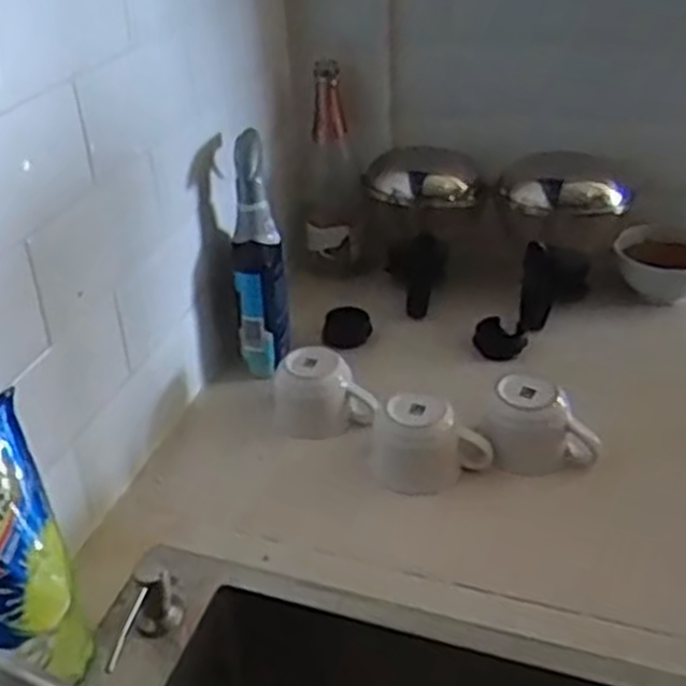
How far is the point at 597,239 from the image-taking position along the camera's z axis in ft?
3.49

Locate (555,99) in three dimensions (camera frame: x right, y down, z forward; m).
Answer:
(0.261, -0.302, 1.048)

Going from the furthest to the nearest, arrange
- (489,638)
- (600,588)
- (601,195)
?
(601,195) > (600,588) > (489,638)

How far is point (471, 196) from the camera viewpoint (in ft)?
3.48

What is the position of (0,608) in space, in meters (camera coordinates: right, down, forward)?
(-0.242, 0.187, 0.596)

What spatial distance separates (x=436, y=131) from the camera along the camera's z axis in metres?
1.14

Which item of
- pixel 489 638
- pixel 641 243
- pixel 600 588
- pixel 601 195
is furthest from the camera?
pixel 641 243

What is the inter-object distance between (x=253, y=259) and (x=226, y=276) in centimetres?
5.5

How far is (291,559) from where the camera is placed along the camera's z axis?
0.76 metres

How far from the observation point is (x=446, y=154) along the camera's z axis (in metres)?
1.13

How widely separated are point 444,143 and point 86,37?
22.44 inches

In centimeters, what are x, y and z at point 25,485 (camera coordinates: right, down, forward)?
(-23.9, 10.7, 62.8)

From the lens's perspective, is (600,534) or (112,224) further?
(600,534)

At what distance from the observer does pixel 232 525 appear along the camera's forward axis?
2.638 ft

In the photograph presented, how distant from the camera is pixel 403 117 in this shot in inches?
44.54

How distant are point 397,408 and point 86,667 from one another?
0.35m

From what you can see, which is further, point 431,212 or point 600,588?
point 431,212

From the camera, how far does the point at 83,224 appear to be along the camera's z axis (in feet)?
2.37

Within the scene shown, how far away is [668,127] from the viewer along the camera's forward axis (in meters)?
1.06

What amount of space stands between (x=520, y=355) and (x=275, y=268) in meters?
0.30

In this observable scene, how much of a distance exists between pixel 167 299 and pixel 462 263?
425 mm

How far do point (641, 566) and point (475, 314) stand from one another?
1.239 feet

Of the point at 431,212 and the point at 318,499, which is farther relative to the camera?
the point at 431,212
